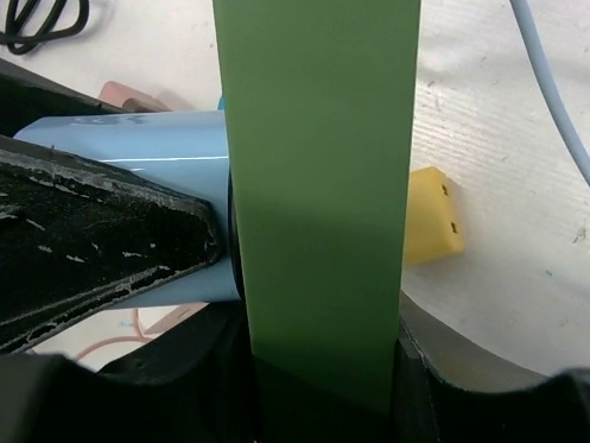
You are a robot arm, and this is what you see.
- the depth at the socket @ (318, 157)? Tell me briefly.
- 3.0 inches from the camera.
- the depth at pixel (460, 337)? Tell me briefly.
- 3.5 inches from the camera.
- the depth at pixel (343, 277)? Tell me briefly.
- 3.3 inches from the camera.
